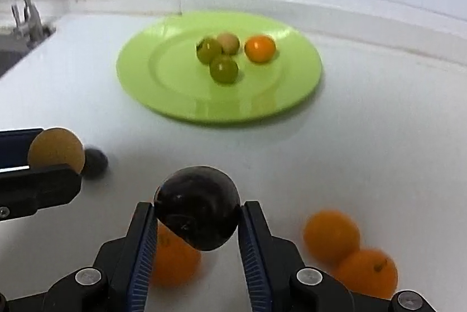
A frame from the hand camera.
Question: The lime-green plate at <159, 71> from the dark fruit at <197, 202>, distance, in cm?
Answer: 27.6

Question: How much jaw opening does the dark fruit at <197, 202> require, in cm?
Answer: 2.9

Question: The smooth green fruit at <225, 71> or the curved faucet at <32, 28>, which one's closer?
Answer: smooth green fruit

